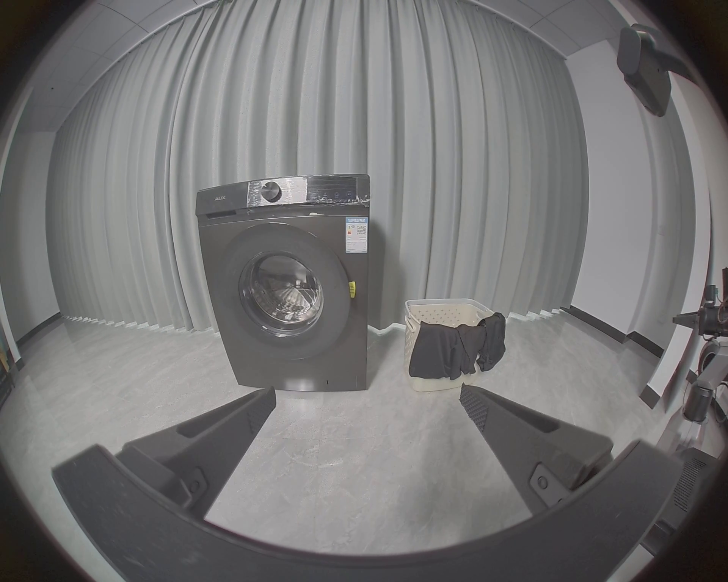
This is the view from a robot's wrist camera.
### Roughly how much farther back than the spot at (265, 207) is the spot at (368, 167)?
1. 71.1 cm
2. 50.7 cm
3. 99.5 cm
2

### Has the spot at (267, 285) got more than 50 cm of space between it and the camera?
1. No
2. Yes
2

### the depth at the spot at (526, 329)?
1. 126.0 cm
2. 194.4 cm
1

### Which is the far one, the spot at (465, 224) or the spot at (353, 323)?
1. the spot at (465, 224)
2. the spot at (353, 323)
1

### Please estimate how far the spot at (526, 329) lies from the spot at (368, 167).
1. 64.6 cm
2. 40.6 cm
3. 102.8 cm
4. 163.7 cm
4

### Camera distance of the spot at (284, 317)?
1. 17.1 cm
2. 75.1 cm
3. 45.9 cm
4. 28.0 cm
2

### Please estimate how far the spot at (284, 317) lies from the spot at (267, 285).
1. 26.8 cm
2. 7.7 cm
3. 4.1 cm
4. 14.4 cm
4

### Determine the distance from the spot at (465, 224) to the spot at (353, 323).
1. 48.9 cm
2. 102.3 cm
2

